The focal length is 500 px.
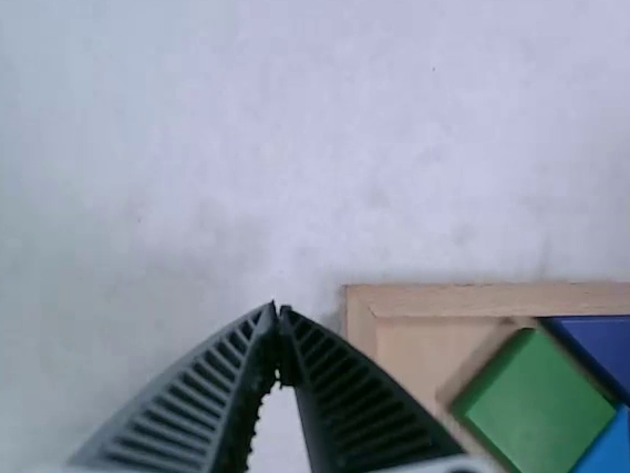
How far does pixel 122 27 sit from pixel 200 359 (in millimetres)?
94

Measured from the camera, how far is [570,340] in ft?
0.47

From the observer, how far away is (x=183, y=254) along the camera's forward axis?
0.14 m

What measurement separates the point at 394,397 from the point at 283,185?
0.07 meters

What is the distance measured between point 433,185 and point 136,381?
0.10 metres

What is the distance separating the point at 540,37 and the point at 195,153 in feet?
0.35

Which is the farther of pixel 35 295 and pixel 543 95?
pixel 543 95

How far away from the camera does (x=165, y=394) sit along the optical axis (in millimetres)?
91

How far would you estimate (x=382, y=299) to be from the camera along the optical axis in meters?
0.14

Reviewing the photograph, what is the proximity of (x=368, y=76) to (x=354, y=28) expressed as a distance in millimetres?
15

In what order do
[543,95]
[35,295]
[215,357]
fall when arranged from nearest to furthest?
[215,357], [35,295], [543,95]

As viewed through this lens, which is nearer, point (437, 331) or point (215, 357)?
point (215, 357)

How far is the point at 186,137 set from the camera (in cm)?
13.6

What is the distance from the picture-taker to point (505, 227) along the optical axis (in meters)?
0.15

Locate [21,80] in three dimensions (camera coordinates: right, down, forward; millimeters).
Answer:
(-79, -42, 131)

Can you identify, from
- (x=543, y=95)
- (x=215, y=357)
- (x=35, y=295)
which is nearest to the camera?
(x=215, y=357)

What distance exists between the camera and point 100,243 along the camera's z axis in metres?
0.13

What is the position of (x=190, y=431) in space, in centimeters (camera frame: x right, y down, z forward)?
(-2.1, 3.3, 8.5)

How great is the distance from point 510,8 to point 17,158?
0.15 m

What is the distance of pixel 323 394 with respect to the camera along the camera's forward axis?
0.09 m

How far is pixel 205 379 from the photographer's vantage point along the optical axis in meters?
0.10

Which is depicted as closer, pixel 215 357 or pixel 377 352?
pixel 215 357

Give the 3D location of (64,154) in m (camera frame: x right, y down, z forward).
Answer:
(-0.067, -0.022, 0.132)
